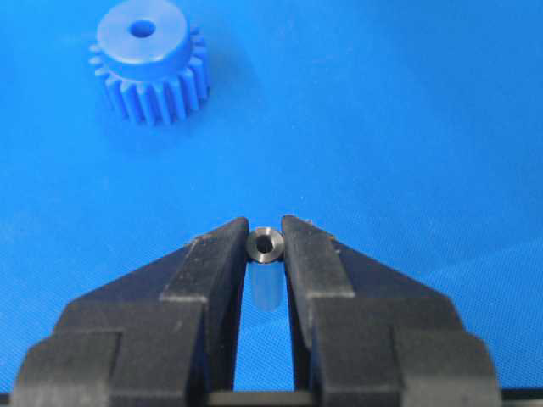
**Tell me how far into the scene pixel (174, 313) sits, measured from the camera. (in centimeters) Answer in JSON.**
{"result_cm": 8.2}

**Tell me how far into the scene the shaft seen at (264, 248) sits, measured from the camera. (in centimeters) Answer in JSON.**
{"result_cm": 15.6}

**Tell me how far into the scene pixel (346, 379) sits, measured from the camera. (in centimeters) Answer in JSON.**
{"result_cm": 6.9}

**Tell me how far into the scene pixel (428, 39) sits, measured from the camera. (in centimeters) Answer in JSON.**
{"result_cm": 34.7}

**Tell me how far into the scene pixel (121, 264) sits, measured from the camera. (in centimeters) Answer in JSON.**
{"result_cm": 27.0}

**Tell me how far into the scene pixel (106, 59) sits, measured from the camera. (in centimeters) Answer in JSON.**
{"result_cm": 28.9}

